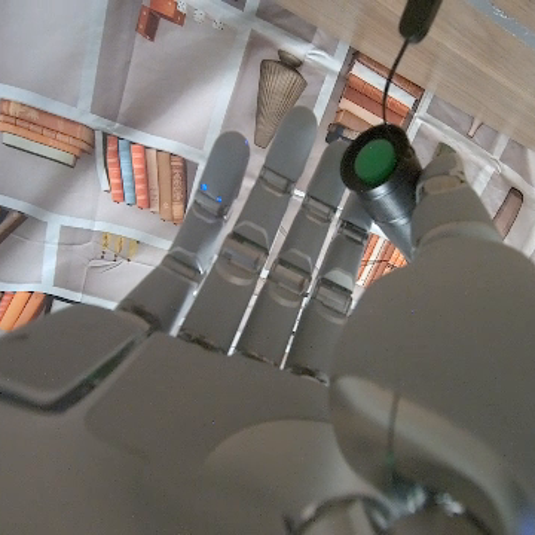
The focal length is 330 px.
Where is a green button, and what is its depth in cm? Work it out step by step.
Pixel: (373, 164)
Edges: (362, 148), (388, 174)
Size in the image = √((388 - 362)² + (174 - 148)²) = 37 px
True size ≈ 1.4 cm
Distance = focal length · true size / size in the image = 330 · 1.4 / 37 = 12.5 cm
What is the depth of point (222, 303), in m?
0.115
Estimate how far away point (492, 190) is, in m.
0.671
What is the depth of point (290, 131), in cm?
13.7
